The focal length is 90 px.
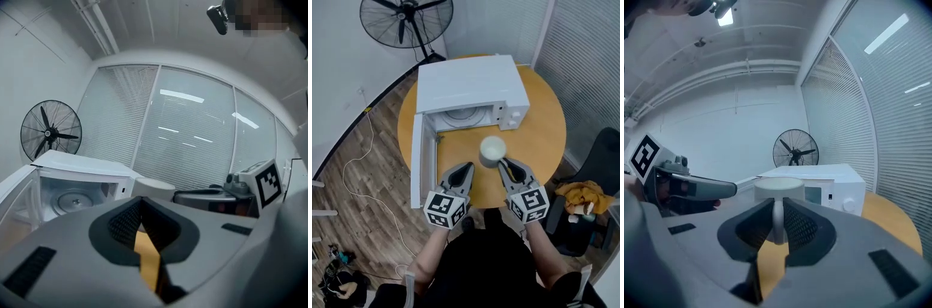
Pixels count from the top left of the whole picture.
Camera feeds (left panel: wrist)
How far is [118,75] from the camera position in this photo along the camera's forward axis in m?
1.027

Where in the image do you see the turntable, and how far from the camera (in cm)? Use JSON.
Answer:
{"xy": [71, 202], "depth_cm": 29.3}

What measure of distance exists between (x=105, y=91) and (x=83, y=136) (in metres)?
0.721

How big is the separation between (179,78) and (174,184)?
50.37 inches

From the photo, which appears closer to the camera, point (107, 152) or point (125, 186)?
point (125, 186)

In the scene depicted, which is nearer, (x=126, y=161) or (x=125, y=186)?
(x=125, y=186)

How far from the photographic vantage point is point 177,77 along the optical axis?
3.217 feet

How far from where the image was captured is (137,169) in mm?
942

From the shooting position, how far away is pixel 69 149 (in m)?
0.829

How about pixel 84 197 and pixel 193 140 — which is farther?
pixel 193 140

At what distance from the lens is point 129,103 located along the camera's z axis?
0.990 m

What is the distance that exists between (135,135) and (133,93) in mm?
558

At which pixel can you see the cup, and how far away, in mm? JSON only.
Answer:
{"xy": [154, 188], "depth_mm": 135}

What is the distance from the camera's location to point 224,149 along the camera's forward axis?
2.993 ft

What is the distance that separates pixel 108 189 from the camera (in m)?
0.386

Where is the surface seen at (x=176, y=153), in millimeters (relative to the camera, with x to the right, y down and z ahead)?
(232, -9, 933)

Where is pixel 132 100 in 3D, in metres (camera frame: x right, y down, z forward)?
(-0.245, -0.662, 0.990)

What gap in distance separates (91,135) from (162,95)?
101.6 cm

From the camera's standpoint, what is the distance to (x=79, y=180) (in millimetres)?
222
